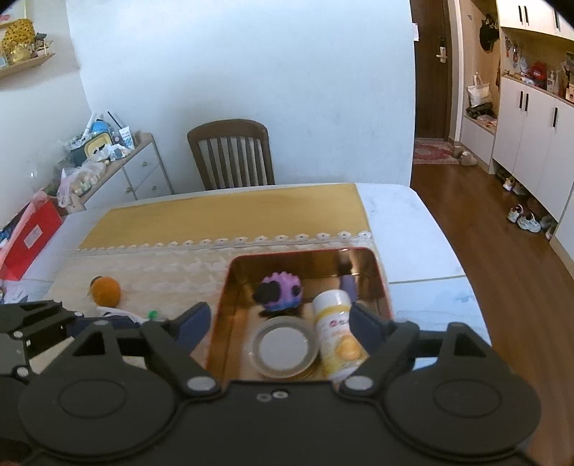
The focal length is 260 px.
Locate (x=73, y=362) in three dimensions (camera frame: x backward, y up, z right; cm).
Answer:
(-5.2, -3.3, -5.8)

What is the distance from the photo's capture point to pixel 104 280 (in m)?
0.367

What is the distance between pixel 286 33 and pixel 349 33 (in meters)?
0.260

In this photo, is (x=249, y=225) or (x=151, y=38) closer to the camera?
(x=249, y=225)

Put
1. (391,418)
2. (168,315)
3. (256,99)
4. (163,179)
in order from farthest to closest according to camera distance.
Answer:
(163,179)
(256,99)
(168,315)
(391,418)

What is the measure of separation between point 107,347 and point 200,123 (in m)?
1.269

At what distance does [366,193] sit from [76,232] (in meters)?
0.780

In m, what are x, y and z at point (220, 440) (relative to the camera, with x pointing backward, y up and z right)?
(-0.039, -0.037, -0.011)

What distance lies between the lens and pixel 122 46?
84.0cm

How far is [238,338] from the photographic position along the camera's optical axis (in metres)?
0.312

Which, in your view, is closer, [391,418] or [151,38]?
[391,418]

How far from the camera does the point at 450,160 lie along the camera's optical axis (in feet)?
6.957

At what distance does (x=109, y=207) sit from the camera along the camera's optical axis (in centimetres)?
67.9

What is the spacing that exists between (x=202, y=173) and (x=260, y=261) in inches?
42.27

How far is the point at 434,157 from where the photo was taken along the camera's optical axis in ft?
7.182

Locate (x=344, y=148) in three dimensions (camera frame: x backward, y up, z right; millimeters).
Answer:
(-1179, 455, 297)

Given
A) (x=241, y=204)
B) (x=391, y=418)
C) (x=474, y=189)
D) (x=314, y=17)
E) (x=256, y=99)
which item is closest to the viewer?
(x=391, y=418)

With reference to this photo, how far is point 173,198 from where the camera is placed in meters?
0.626

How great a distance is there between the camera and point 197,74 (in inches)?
38.19

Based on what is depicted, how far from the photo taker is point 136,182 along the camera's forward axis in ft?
3.441

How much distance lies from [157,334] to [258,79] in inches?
46.30

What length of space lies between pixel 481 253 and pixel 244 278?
5.030 ft

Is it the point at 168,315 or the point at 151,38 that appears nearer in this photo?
the point at 168,315
